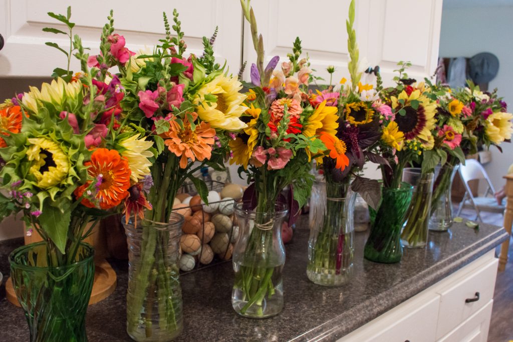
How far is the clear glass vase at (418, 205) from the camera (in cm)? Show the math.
Edge pixels: (421, 171), (413, 248)
Actual span: about 22.8 cm
Span in the image = sqrt((421 - 413)^2 + (248 - 171)^2) = 77 px
Focal length: about 460 px
Distance from the camera = focal length * actual span / span in the image = 460 * 22.8 / 77 = 136.2 cm
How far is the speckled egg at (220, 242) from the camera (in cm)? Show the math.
Edge pixels: (219, 232), (219, 254)
Actual span: about 5.4 cm
Span in the image = 254 - 232 = 22 px
Distance from the camera = focal length * actual span / span in the image = 460 * 5.4 / 22 = 112.9 cm
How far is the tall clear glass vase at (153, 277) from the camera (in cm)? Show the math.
Edge pixels: (153, 221), (153, 341)
Actual span: about 19.9 cm
Span in the image = 341 - 221 = 120 px
Distance from the camera = focal length * actual span / span in the image = 460 * 19.9 / 120 = 76.3 cm
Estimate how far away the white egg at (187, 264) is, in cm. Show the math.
Edge pixels: (187, 254), (187, 271)
Actual span: about 4.3 cm
Span in the image = 271 - 254 = 17 px
Distance from the camera = focal length * actual span / span in the image = 460 * 4.3 / 17 = 116.4 cm
